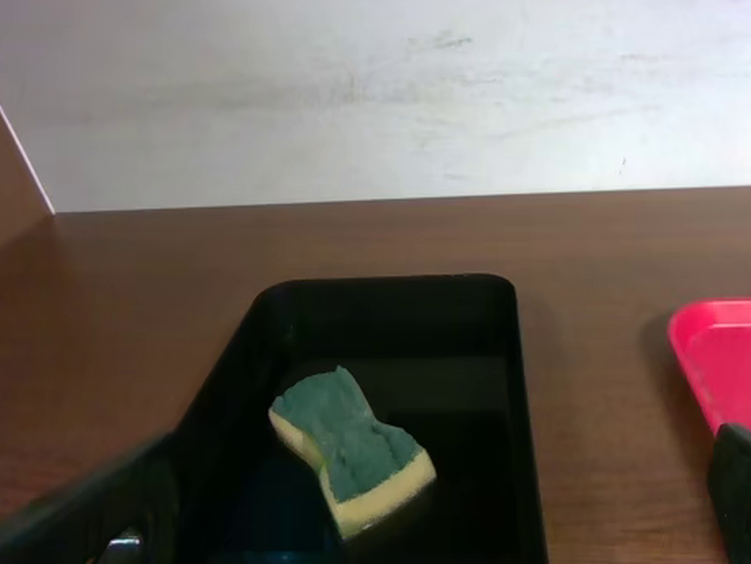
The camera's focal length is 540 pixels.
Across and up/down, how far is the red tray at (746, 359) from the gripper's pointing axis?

You'd move 19.9 cm to the right and 13.8 cm down.

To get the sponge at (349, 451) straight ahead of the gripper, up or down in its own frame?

In the gripper's frame, the vertical direction toward the sponge at (349, 451) is down.

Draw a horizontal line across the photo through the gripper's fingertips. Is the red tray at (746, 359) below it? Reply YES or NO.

NO.

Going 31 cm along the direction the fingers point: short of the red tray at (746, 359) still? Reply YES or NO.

NO

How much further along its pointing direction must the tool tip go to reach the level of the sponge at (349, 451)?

Approximately 13.4 cm.

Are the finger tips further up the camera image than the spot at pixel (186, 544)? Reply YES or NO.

YES.

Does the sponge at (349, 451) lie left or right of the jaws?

Left, as far as I can tell.

